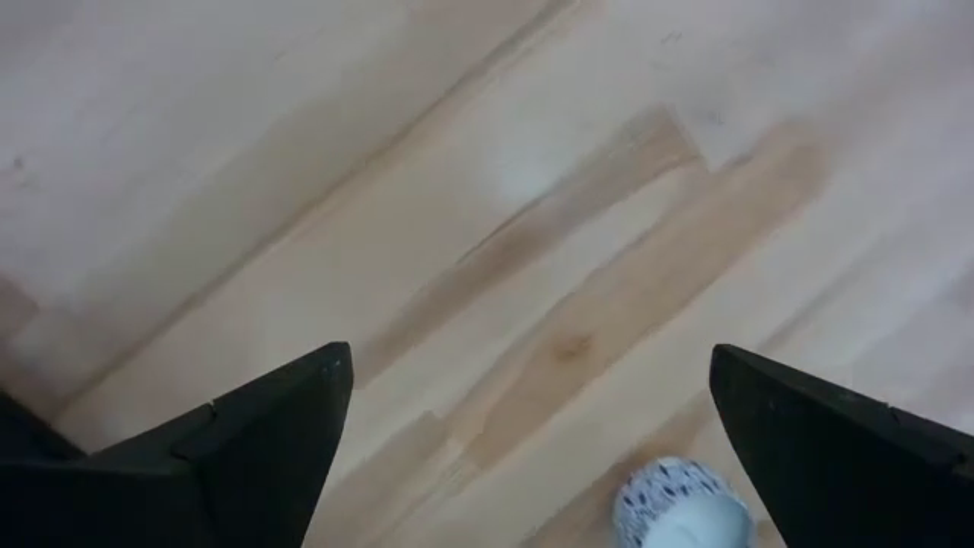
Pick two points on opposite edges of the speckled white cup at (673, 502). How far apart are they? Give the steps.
True span ~ 6.0 cm
Edge pixels: (615, 502), (743, 502)
Span in the image = 743 - 615 = 128 px
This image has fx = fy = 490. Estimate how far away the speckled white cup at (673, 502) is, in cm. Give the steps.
Depth = focal length * true span / span in the image = 490 * 6.0 / 128 = 23.0 cm
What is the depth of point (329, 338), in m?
0.21
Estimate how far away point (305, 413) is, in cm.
8.4
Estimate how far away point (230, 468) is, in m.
0.07
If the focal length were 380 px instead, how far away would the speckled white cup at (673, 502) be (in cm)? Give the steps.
Depth = focal length * true span / span in the image = 380 * 6.0 / 128 = 17.8 cm
